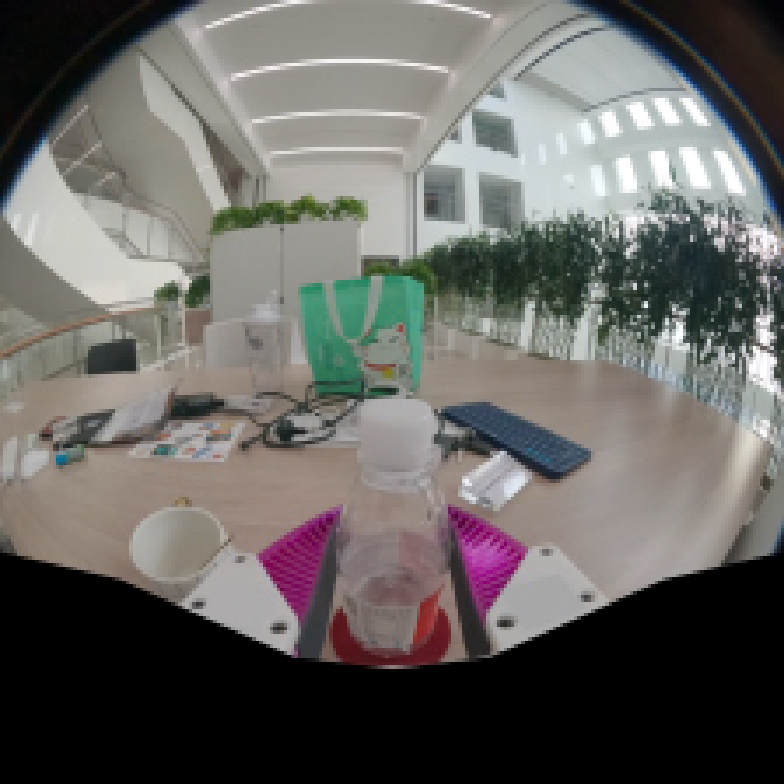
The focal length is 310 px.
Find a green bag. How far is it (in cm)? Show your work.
Position in the image: (355, 330)
Edges: (360, 281), (364, 386)
Span in the image = sqrt((364 - 360)^2 + (386 - 281)^2) = 105 px
Physical span: about 22.3 cm
Distance from the camera = focal length * physical span / span in the image = 310 * 22.3 / 105 = 65.8 cm
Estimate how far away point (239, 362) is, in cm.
104.0
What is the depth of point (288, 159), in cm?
583.5
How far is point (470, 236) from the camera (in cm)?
373.3
